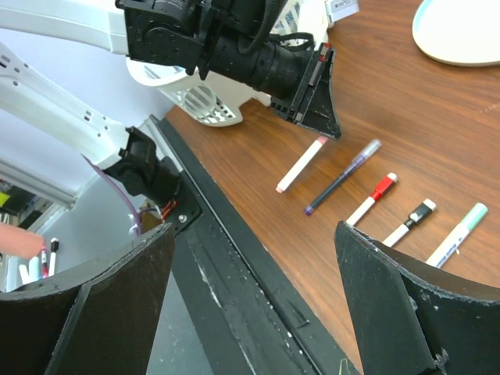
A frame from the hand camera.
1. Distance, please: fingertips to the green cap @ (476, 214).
Approximately 11.3 in.
